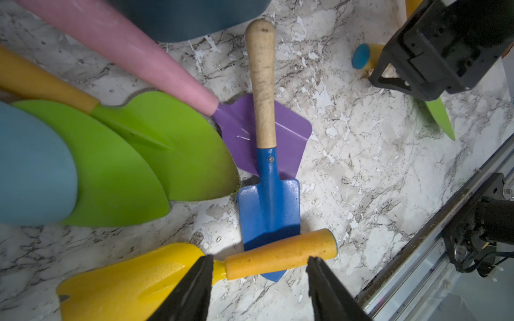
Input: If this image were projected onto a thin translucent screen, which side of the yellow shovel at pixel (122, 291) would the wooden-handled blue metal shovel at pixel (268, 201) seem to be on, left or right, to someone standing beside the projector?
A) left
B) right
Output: B
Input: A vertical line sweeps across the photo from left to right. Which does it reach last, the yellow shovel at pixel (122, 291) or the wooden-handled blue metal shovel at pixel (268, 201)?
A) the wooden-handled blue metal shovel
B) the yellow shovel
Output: A
